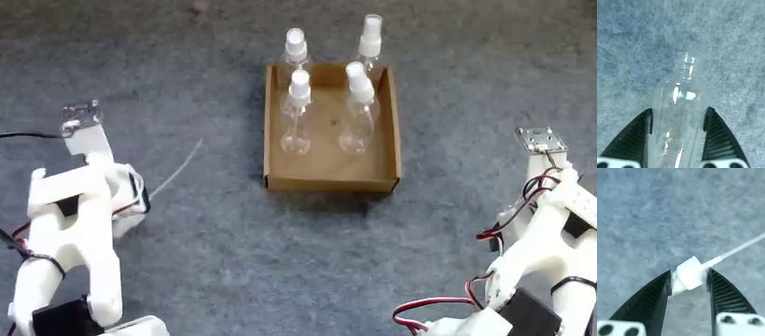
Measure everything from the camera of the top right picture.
How far into the scene is the point at (x=697, y=84), counting from the camera? Measure in mm. A rough figure will do. Say it as you would aloud. Answer: one hundred thirty-five millimetres
Give me the range from the camera to the point at (x=659, y=71). Measure in mm. A rough figure will do. Say it as you would aloud. Answer: one hundred thirty-six millimetres
Estimate, in the real 3D scene, the distance from the point at (x=726, y=23) to the point at (x=601, y=62). Measure in mm. A rough figure will do. Say it as you would aloud. Answer: one hundred six millimetres
Estimate how far from the lens the point at (x=680, y=142) is. Measure in mm. A rough figure will do. Say it as you would aloud. Answer: one hundred forty-eight millimetres
Has the point at (x=745, y=75) got more than 80 millimetres of space between it and the camera? Answer yes or no. Answer: yes
The point at (x=745, y=75) and the point at (x=697, y=84): distance? Measure in mm. A rough figure will do. Say it as you would aloud. Answer: forty-four millimetres
I need to know if the point at (x=661, y=24) is closer than 60 millimetres to the camera. Answer yes or no. Answer: no
